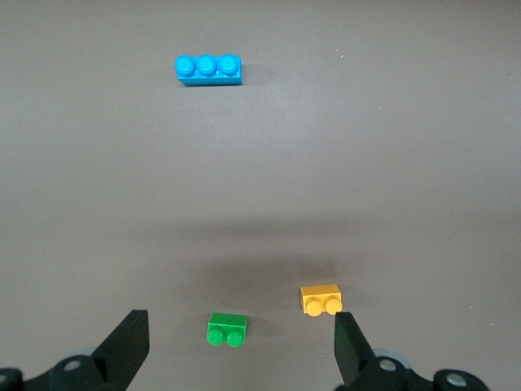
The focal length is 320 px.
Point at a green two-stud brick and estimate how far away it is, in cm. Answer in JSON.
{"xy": [227, 329], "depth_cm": 51.3}
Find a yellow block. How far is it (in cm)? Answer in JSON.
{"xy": [321, 298], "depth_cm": 50.6}
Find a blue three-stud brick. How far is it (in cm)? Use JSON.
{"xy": [208, 70], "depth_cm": 46.0}
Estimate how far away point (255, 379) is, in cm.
57.2
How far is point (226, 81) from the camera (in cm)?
48.7
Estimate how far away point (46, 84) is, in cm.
50.1
